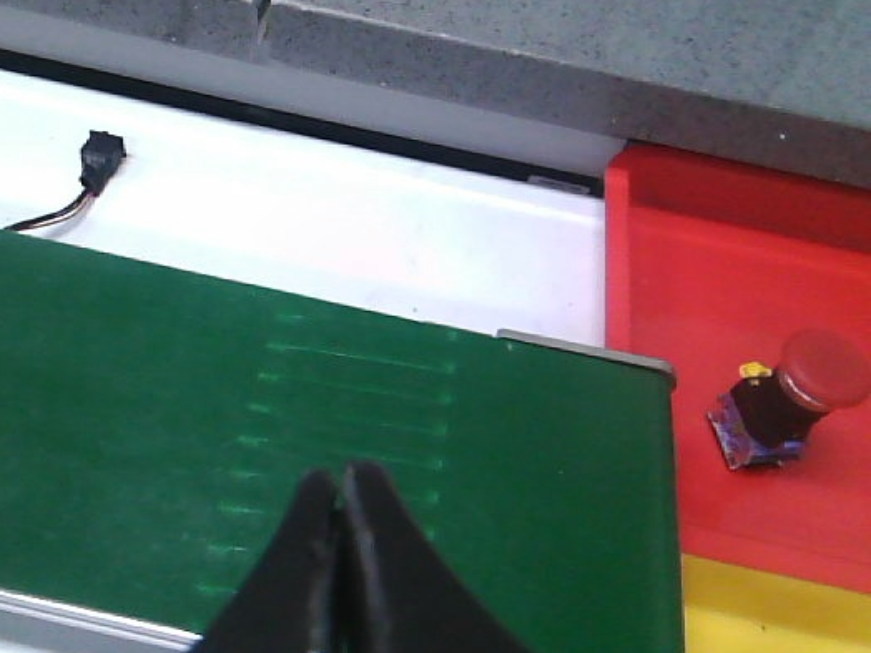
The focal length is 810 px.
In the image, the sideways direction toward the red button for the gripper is right.
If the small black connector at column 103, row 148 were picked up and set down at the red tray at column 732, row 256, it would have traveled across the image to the right.
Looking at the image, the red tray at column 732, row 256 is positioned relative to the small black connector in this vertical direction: down.
